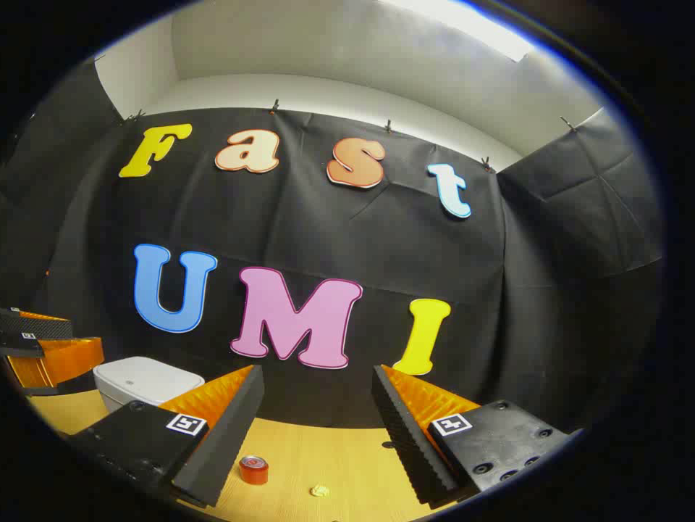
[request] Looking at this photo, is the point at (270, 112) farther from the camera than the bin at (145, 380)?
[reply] yes
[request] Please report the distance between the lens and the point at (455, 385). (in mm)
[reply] ~699 mm
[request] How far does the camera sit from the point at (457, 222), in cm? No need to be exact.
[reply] ~80 cm
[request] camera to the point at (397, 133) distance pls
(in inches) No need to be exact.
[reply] ~35 in
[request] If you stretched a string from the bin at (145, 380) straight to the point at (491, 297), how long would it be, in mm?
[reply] ~1100 mm
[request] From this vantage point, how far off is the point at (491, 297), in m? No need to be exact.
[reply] ~0.78 m
